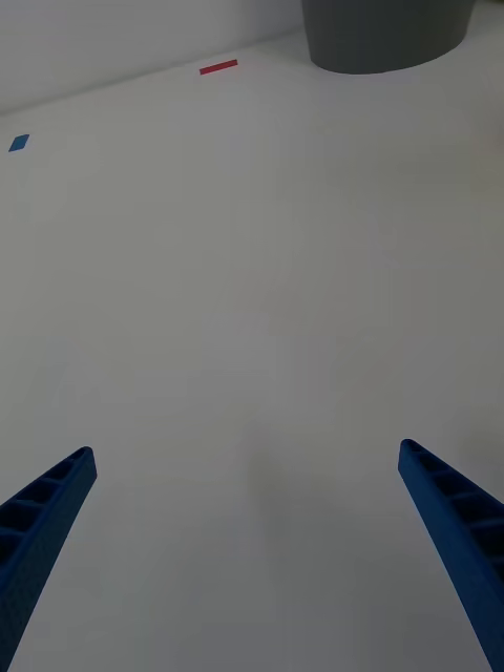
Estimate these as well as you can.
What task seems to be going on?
No clear task is under way; the open gripper is just held over a mostly empty white surface.
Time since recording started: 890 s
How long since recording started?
890 s
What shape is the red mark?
It is a thin, narrow rectangular strip.
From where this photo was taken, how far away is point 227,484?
approx. 18.0 centimeters
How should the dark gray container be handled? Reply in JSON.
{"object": "dark gray container", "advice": "check that it fits between the fingers before gripping, and keep it upright when moving it"}
